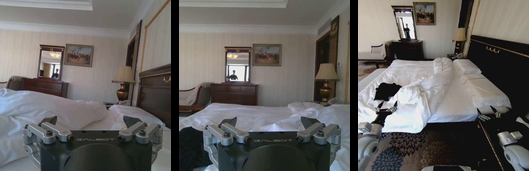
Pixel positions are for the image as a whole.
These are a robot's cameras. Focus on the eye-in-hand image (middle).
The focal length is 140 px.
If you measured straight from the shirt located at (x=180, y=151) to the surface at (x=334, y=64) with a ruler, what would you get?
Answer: 9.4 feet
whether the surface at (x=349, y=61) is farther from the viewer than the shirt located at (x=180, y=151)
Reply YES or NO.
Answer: YES
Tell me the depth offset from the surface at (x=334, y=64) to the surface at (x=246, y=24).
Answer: 3.4 feet
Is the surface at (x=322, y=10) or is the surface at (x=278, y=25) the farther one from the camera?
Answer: The surface at (x=278, y=25)
